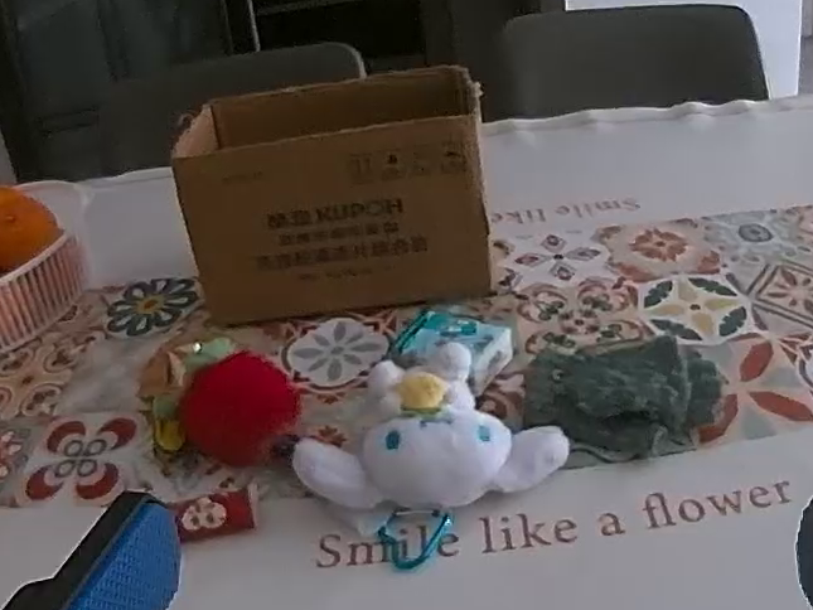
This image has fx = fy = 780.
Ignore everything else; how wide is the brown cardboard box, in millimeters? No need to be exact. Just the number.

225

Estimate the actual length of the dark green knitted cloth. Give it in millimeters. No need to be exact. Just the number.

127

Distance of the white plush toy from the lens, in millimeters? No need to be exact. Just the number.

412

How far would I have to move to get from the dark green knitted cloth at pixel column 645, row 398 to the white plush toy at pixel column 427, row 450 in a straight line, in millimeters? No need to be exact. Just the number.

137

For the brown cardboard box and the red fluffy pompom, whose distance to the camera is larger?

brown cardboard box

